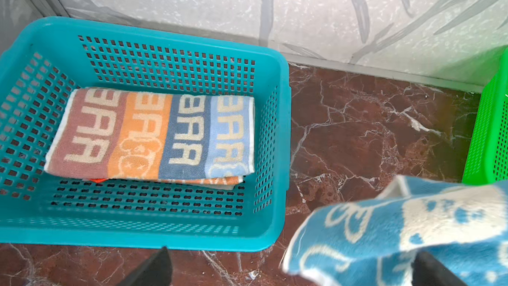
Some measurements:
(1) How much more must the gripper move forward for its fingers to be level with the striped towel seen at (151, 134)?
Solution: 26.0 cm
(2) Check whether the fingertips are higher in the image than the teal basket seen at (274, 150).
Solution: No
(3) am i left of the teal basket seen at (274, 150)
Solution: No
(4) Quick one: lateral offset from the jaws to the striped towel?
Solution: Left 19.8 cm
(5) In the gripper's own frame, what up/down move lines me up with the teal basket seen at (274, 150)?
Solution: Down 9.0 cm
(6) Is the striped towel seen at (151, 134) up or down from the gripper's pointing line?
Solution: Down
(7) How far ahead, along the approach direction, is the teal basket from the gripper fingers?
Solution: 22.2 cm
